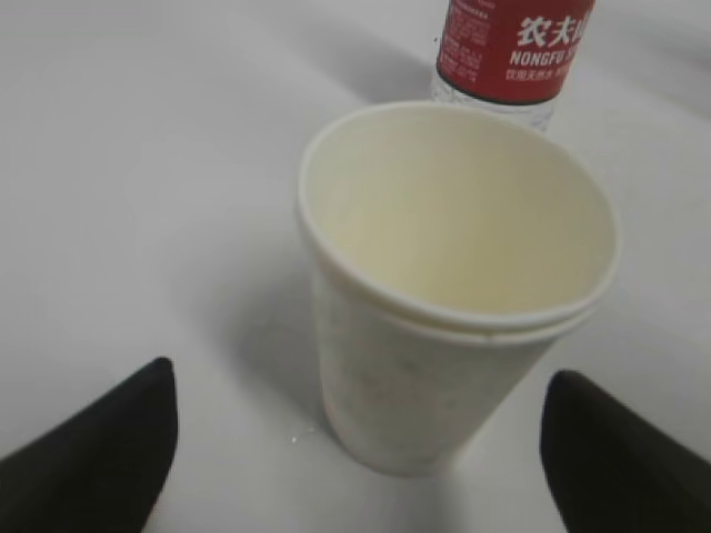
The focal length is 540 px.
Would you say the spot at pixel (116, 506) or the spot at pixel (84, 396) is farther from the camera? spot at pixel (84, 396)
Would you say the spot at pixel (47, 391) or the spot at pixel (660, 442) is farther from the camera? spot at pixel (47, 391)
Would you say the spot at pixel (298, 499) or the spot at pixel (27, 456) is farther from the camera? spot at pixel (298, 499)
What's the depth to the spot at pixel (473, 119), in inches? 5.7
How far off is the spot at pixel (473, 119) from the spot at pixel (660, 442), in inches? 3.5
